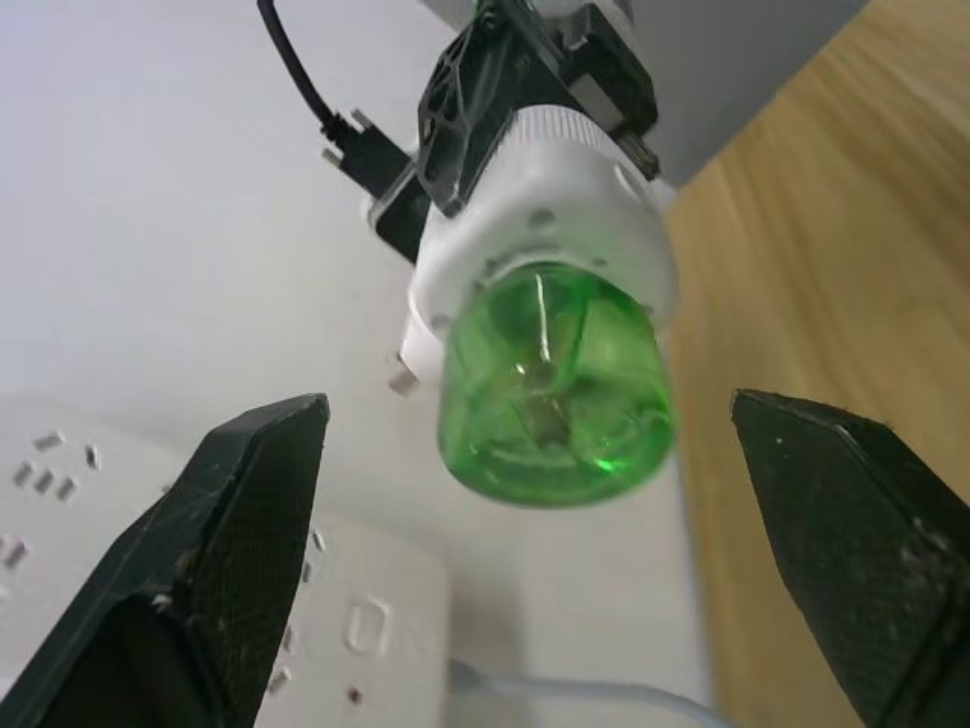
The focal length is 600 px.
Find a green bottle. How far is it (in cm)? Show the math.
Pixel: (523, 439)
Edge pixels: (556, 264), (556, 507)
Size in the image = 507 - 264 = 243 px
True size: about 4.8 cm
Distance from the camera = focal length * true size / size in the image = 600 * 4.8 / 243 = 11.9 cm
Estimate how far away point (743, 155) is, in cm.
55.7
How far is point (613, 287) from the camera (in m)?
0.119
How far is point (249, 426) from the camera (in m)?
0.077
